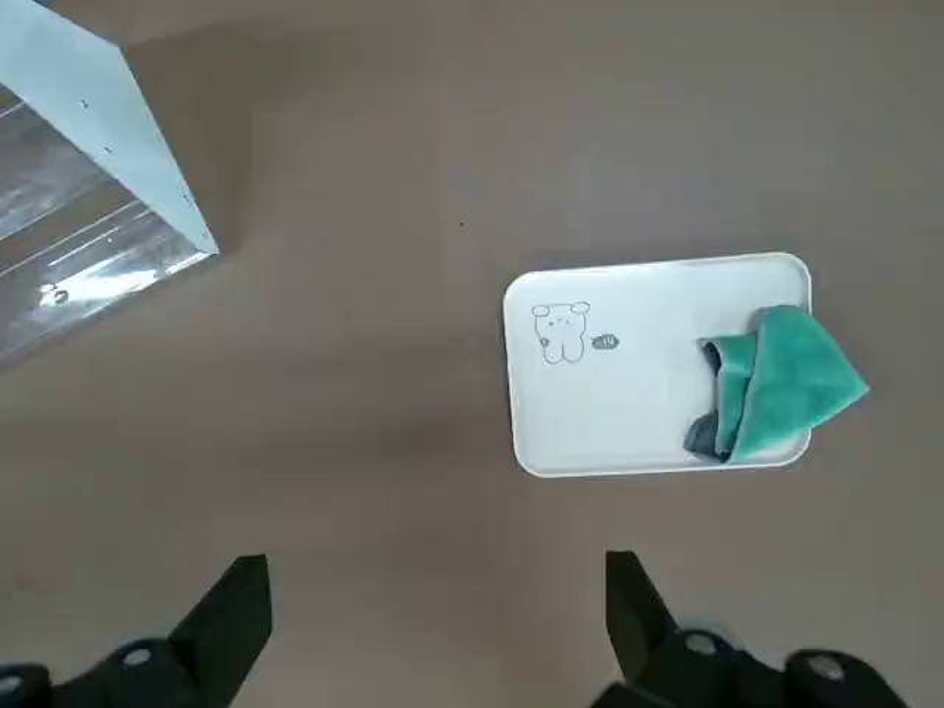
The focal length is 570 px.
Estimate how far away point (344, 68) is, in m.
0.579
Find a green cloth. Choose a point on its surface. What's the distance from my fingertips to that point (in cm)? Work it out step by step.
Where the fingertips would meet: at (442, 556), depth ≈ 15.6 cm
Green cloth: at (788, 376), depth ≈ 54.9 cm
Forward = object depth - fingertip depth = 54.9 - 15.6 = 39.3 cm
Right of the fingertips ≈ 31.3 cm
Down from the fingertips ≈ -3.5 cm
Straight-line distance = √(forward² + right² + down²) = √(39.3² + 31.3² + (-3.5)²) = 50.4 cm
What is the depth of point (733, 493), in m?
0.609
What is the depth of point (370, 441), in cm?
63.8
